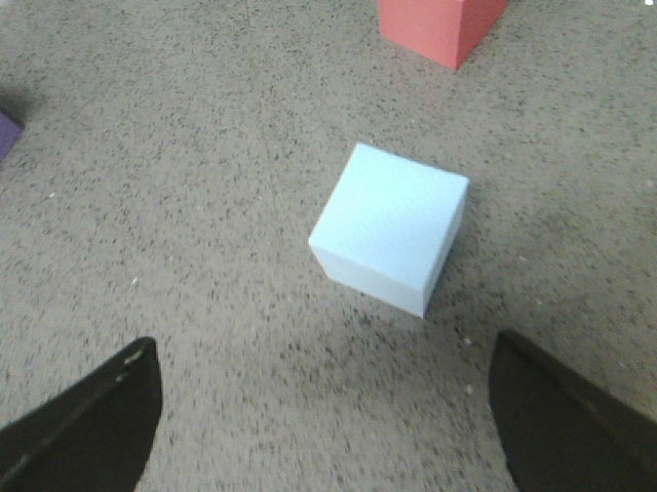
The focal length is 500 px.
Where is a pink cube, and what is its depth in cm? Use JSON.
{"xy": [443, 30], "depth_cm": 31.1}
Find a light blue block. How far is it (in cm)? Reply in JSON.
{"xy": [382, 238], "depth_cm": 23.9}
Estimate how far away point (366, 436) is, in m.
0.26
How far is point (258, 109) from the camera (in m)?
0.35
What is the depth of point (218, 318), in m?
0.30
